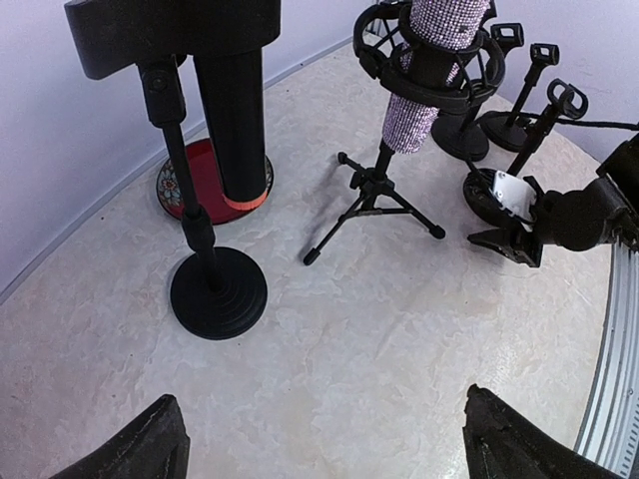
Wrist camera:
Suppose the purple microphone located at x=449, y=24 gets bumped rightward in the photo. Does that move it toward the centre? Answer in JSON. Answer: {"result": "no"}
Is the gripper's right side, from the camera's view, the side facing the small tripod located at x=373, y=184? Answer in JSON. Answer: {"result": "yes"}
